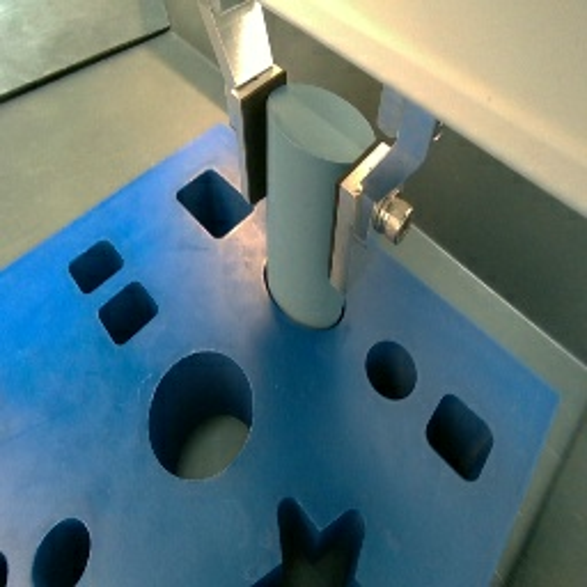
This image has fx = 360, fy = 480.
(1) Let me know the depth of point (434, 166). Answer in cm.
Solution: 25 centimetres or so.
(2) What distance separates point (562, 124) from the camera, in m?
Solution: The camera is 0.06 metres from point (562, 124).
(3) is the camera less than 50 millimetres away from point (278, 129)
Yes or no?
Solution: no
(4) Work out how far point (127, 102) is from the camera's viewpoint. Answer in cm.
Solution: 36 centimetres, roughly.
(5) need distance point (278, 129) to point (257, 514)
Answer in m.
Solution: Around 0.10 metres, point to point.
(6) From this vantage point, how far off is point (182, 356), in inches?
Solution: Estimated at 6 inches.
